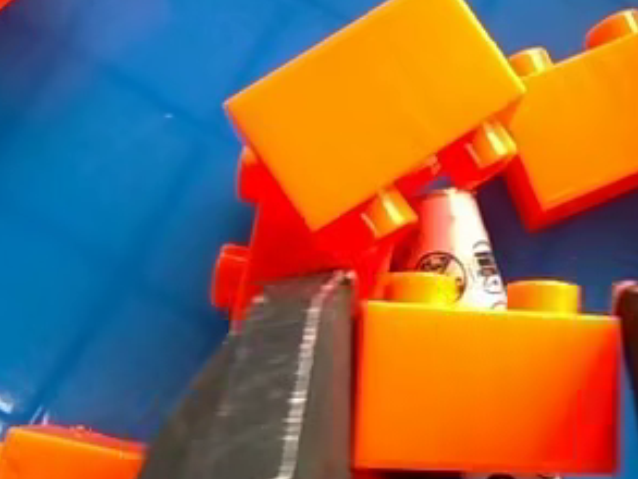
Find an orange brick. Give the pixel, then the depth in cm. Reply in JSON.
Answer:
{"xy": [491, 386], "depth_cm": 9.5}

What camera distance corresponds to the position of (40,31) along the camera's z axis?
0.463ft

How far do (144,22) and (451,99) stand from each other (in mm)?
59

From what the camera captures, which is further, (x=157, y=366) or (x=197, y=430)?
(x=157, y=366)

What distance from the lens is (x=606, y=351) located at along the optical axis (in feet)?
0.310

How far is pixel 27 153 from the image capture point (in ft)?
0.452

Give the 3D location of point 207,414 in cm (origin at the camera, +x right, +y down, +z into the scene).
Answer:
(-0.9, 1.4, 7.1)

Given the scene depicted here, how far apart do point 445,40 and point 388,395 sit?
0.044 m

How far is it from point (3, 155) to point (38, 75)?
14 mm

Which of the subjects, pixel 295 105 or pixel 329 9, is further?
pixel 329 9

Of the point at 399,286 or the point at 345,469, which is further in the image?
the point at 399,286

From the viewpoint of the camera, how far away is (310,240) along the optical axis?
0.117m

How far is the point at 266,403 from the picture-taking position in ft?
0.231

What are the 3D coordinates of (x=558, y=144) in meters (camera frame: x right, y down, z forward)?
(0.033, -0.013, 0.117)

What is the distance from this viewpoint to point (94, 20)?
141mm

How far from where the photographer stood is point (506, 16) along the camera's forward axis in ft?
0.454

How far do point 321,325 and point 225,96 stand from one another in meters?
0.063

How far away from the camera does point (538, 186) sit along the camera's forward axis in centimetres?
11.6

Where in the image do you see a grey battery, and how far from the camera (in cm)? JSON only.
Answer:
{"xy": [460, 253], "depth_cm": 11.9}
